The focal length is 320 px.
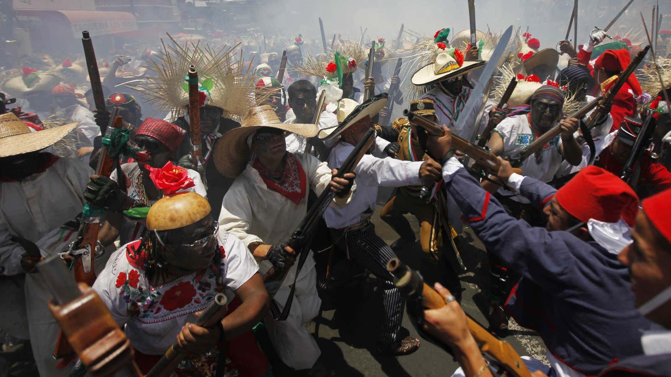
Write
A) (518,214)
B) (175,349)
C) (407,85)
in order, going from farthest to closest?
(407,85) → (518,214) → (175,349)

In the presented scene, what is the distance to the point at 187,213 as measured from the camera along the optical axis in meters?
1.82

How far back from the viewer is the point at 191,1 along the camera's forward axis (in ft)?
137

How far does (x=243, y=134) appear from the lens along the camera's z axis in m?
2.78

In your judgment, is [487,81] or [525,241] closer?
[525,241]

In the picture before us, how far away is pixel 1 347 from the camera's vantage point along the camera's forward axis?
3.35 metres

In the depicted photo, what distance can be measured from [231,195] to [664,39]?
2388 cm

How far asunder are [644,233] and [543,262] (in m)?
0.52

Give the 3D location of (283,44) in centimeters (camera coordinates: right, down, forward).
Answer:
(-556, -1534, 3419)

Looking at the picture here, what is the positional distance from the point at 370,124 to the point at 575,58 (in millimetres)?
6388

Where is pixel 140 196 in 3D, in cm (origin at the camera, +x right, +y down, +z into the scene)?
(-177, 7, 292)

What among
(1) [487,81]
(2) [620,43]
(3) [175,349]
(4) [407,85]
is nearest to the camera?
(3) [175,349]

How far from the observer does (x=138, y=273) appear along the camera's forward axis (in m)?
1.90

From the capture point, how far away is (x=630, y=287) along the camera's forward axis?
1399 millimetres

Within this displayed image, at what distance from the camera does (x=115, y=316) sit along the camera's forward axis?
6.24ft

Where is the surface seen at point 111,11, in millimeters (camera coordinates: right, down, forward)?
(-24091, -19088, 34500)

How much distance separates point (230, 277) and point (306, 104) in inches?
181

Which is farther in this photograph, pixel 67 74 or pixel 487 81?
pixel 67 74

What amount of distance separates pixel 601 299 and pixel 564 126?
2.47 m

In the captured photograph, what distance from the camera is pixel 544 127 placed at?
3709 millimetres

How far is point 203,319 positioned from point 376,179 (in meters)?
1.84

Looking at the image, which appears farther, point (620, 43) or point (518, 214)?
point (620, 43)

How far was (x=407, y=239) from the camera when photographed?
189 inches
